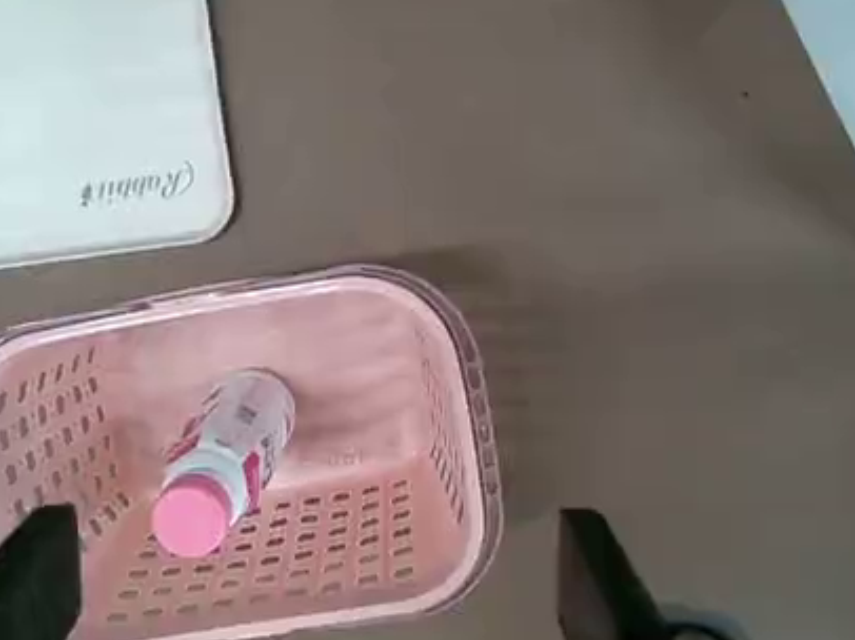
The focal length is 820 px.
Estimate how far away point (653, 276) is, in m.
0.602
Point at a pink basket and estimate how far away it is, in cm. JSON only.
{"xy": [356, 409], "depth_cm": 61.3}
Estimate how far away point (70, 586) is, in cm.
14.0
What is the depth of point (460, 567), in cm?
44.9
